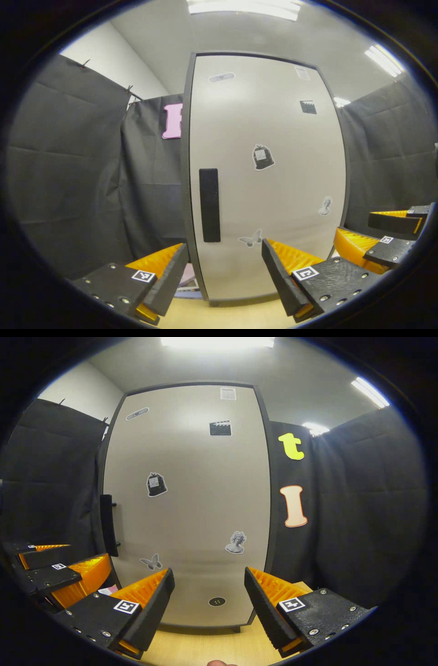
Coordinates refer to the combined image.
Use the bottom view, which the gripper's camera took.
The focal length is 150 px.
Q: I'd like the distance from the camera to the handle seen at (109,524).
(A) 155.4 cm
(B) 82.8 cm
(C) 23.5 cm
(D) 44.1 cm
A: C
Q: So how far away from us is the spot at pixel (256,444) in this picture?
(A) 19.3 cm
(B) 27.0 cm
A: B
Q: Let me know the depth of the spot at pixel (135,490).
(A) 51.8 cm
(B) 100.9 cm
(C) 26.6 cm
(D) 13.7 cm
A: C
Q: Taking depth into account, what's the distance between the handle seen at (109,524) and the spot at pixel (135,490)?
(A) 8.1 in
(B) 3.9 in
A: B
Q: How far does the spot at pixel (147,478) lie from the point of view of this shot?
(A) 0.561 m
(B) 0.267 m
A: B
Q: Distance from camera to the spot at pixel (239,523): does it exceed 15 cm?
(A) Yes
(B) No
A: A
